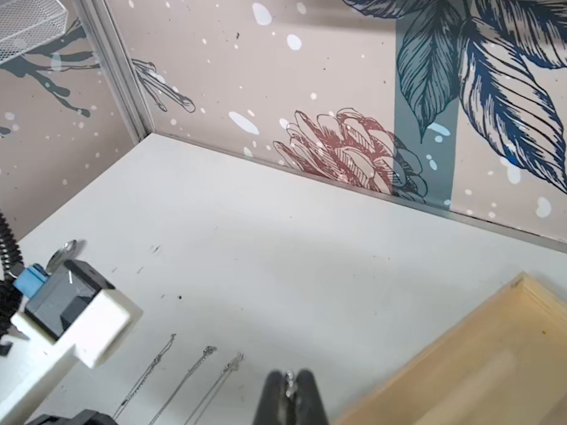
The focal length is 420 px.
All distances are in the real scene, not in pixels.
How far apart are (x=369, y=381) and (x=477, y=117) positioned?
31.9 centimetres

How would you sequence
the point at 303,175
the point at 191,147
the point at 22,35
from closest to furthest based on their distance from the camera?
the point at 22,35 → the point at 303,175 → the point at 191,147

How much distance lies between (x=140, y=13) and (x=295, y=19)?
1.027ft

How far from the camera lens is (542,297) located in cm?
45.0

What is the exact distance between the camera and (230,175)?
719 mm

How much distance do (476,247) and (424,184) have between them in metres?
0.115

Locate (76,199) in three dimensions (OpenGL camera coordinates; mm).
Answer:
(-366, 25, -743)

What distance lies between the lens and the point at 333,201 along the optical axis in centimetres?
63.9

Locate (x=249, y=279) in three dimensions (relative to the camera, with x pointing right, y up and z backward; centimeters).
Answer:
(-4.4, -7.9, -56.7)

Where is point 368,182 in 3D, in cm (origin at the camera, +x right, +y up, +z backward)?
(13.8, 4.8, -66.9)

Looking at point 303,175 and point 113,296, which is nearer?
point 113,296

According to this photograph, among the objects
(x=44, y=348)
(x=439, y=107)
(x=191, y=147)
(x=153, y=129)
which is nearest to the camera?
(x=44, y=348)

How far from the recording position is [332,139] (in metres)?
0.656

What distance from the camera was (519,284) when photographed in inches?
18.08

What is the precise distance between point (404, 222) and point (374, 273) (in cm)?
9.4

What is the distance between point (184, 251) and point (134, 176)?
225mm

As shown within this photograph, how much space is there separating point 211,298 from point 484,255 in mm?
351

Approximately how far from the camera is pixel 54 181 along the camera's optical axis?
30.73 inches

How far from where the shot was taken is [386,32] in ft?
1.646

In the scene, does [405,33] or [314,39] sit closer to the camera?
[405,33]

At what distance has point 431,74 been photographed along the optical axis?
0.506 meters

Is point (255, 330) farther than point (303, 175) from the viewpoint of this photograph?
No

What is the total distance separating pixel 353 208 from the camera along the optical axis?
24.46 inches
